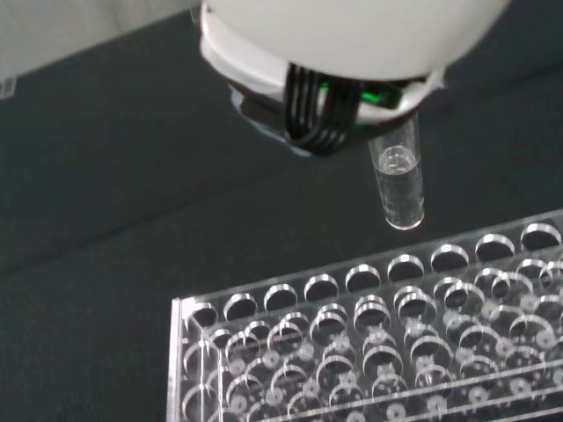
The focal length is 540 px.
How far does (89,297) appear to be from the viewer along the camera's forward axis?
43.6 centimetres

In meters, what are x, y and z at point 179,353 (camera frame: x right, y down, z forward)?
(-0.058, 0.079, 0.301)

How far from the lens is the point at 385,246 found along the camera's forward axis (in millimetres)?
397

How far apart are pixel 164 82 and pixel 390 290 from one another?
0.376m

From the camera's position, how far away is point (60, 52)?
2.327 ft

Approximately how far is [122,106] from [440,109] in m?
0.338

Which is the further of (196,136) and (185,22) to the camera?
(185,22)

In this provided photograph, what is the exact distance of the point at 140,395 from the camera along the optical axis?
37.2 centimetres

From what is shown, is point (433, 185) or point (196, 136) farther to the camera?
point (196, 136)

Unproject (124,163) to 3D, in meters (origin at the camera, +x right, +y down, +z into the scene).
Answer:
(-0.157, -0.047, 0.532)

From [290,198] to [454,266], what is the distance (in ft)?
0.477

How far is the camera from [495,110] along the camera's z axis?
45.3 centimetres

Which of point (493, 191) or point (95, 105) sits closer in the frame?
point (493, 191)

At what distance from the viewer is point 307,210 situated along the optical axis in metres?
0.437

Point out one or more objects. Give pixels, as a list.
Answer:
- clear test tube (398, 183)

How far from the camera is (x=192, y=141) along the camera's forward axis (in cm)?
52.7

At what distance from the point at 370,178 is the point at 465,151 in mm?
78

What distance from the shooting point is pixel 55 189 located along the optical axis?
534 millimetres
